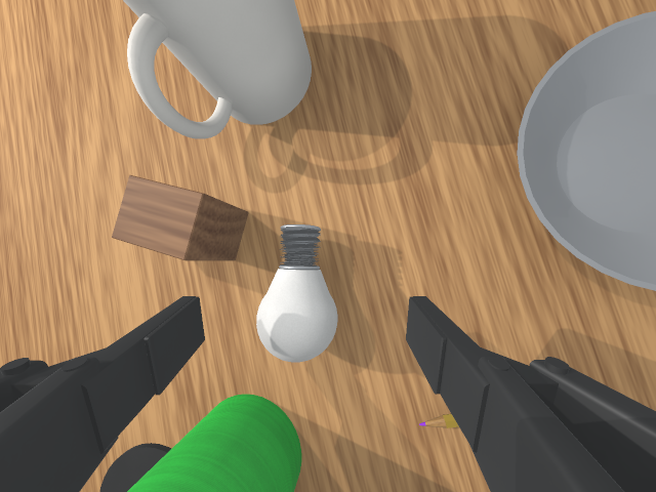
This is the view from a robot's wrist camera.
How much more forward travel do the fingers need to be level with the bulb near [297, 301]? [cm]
1.6 centimeters
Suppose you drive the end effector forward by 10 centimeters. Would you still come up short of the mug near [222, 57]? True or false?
False
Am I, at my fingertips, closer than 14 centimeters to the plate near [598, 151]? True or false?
False
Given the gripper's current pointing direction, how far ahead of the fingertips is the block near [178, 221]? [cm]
3.2 centimeters
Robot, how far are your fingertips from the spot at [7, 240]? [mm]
309 millimeters
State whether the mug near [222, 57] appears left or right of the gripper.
Left
